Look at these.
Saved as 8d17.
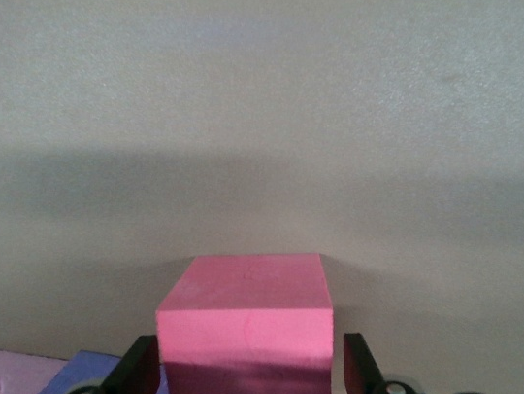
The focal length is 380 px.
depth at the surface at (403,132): 16.5 cm
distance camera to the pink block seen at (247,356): 12.1 cm
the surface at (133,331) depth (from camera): 19.4 cm
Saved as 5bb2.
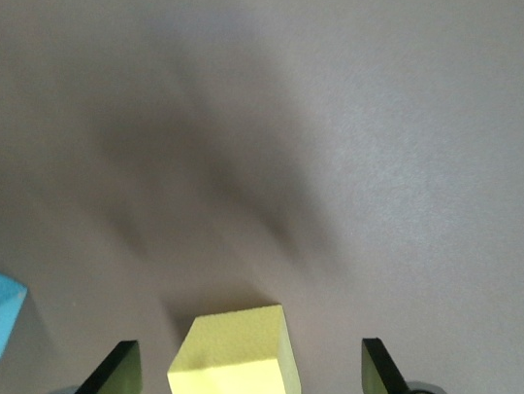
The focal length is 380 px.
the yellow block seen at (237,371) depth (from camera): 18.4 cm
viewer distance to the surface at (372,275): 23.2 cm
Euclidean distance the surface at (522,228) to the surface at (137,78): 24.5 cm
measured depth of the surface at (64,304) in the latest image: 25.7 cm
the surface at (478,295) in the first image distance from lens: 17.4 cm
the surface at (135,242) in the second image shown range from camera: 24.3 cm
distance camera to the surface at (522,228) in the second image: 21.8 cm
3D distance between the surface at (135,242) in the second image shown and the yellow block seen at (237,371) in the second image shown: 10.7 cm
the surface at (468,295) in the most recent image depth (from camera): 22.9 cm
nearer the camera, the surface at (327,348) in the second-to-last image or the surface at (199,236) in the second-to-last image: The surface at (327,348) in the second-to-last image
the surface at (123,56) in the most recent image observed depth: 22.1 cm
